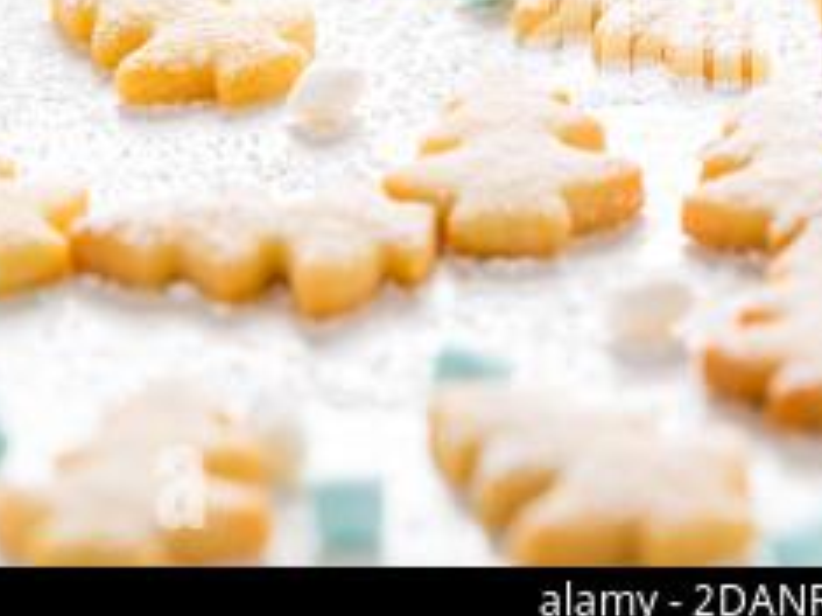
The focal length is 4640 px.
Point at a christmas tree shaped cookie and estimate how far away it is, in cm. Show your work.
Pixel: (267, 246)
Edges: (75, 246), (435, 250)
Span in the image = √((435 - 75)² + (250 - 246)²) = 360 px
Real span ≈ 5.0 cm
Distance from the camera = focal length × real span / span in the image = 4640 × 5.0 / 360 = 64.4 cm
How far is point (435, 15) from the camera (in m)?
0.732
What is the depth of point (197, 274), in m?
0.644
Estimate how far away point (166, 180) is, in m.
0.676
